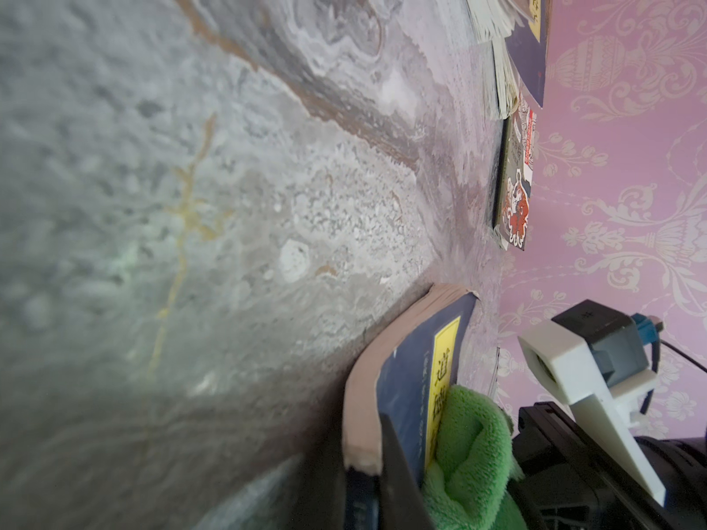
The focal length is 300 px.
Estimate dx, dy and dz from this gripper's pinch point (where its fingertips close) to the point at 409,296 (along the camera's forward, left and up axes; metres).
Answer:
(0.050, -0.024, 0.035)

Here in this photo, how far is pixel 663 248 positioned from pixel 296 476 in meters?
0.692

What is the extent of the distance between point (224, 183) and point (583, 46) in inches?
27.67

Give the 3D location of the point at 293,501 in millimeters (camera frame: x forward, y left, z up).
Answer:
(83, 16, -61)

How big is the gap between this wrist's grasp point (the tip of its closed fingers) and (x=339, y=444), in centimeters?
1.9

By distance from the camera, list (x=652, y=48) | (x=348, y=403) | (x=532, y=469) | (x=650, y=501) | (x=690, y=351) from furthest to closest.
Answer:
(x=690, y=351) > (x=652, y=48) > (x=532, y=469) > (x=650, y=501) > (x=348, y=403)

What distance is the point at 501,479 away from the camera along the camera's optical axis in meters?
0.140

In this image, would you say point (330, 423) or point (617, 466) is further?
point (617, 466)

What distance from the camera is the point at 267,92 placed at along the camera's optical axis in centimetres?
6.2

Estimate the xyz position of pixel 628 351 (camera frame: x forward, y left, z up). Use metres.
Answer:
(0.145, -0.139, -0.041)

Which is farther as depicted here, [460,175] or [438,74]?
[460,175]

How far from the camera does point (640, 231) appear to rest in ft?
1.656

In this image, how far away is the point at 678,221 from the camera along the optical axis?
0.476 meters

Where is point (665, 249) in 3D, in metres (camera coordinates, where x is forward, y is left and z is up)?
(0.492, -0.538, 0.025)

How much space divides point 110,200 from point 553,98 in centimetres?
69.6

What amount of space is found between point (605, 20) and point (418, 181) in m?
0.622

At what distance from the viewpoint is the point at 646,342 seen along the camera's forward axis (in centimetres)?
15.3

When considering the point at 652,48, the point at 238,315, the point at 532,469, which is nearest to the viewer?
the point at 238,315

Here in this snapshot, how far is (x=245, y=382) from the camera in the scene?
6.5 centimetres

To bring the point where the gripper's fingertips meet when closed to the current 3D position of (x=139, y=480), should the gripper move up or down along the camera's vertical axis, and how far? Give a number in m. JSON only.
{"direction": "up", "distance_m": 0.017}

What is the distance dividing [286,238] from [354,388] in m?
0.049

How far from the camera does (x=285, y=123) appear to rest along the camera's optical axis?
0.067m

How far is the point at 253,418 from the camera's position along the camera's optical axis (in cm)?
6.8

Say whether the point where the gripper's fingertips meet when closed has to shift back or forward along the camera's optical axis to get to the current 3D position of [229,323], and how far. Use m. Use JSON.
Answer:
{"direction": "back", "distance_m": 0.036}

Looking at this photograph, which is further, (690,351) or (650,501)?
(690,351)

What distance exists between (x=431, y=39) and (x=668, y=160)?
0.590 meters

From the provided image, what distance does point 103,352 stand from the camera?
1.71 inches
